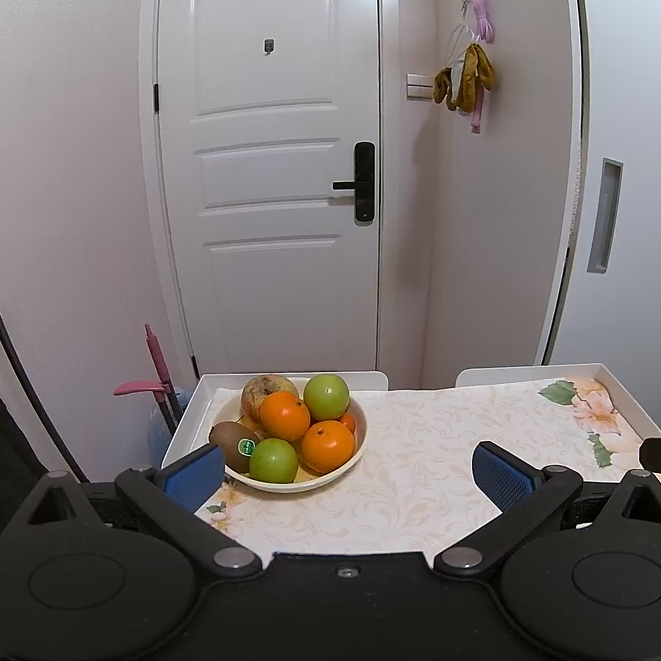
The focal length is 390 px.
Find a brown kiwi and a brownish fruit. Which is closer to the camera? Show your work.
Brown kiwi: at (225, 433), depth ≈ 40.4 cm
Brownish fruit: at (251, 402), depth ≈ 45.7 cm
Comparison: 40.4 < 45.7
Answer: brown kiwi
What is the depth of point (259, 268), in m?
1.354
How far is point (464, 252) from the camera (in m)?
1.000
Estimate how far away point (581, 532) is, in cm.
6.1
